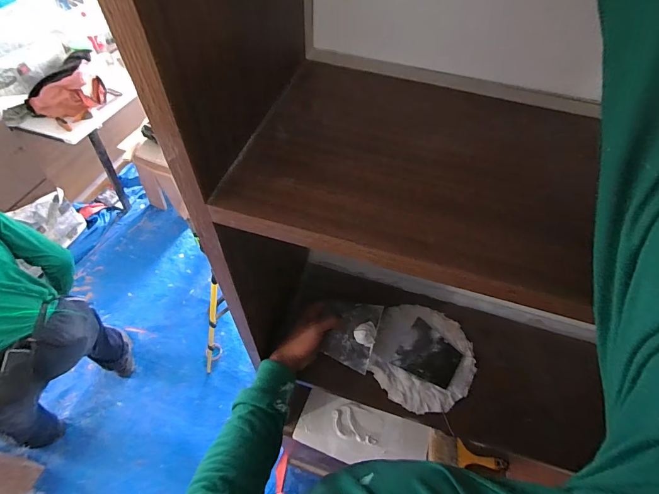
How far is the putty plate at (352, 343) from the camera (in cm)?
58.1
